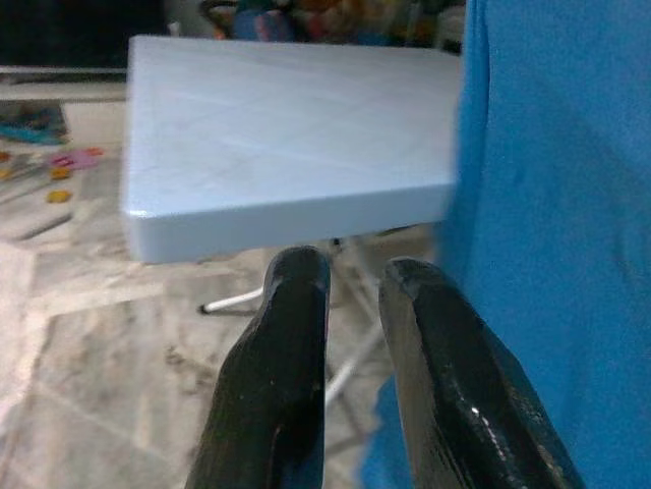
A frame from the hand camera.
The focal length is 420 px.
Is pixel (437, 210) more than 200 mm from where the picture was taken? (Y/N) Y
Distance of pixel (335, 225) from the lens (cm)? Pixel (335, 225) appears at a camera distance of 36.1 cm.
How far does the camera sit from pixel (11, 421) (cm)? Pixel (11, 421) appears at a camera distance of 88.1 cm.
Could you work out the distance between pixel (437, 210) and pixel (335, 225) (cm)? The direct distance between pixel (437, 210) and pixel (335, 225) works out to 10.5 cm.
